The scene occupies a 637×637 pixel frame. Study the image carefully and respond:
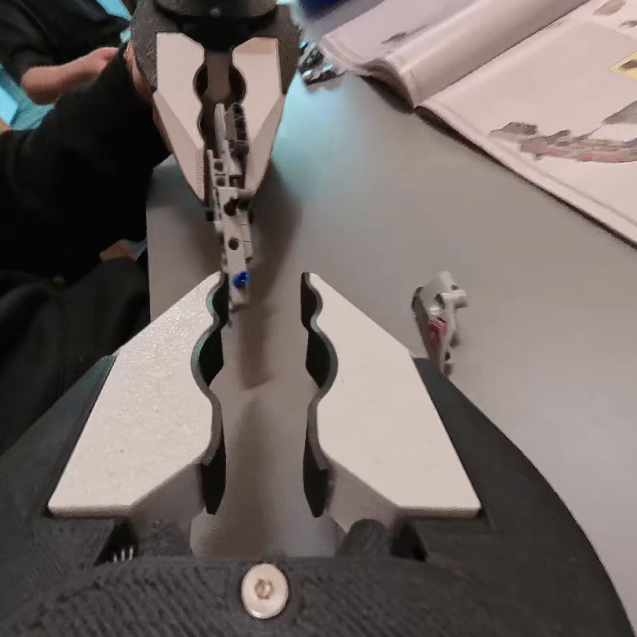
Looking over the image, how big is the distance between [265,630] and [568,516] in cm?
5.0

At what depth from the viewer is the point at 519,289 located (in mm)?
183

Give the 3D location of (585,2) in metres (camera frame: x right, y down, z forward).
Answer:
(0.164, -0.199, 0.275)

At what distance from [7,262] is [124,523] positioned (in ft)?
1.219

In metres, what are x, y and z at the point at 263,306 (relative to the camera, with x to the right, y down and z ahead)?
(-0.034, -0.007, 0.227)

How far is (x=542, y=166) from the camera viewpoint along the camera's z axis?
0.214m

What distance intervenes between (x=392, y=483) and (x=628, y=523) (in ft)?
0.335

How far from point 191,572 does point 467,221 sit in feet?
0.662

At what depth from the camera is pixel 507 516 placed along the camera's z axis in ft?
0.220

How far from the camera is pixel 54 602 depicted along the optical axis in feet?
0.147

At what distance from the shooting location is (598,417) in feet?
0.484

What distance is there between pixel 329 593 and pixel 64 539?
0.038 metres

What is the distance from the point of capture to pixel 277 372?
0.199 metres

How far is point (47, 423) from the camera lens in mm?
70

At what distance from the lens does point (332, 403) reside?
83mm

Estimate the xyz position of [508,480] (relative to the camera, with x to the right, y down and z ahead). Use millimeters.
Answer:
(31, 27, 72)

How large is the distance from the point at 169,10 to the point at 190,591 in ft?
0.870

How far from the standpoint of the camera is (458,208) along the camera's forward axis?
0.718 feet
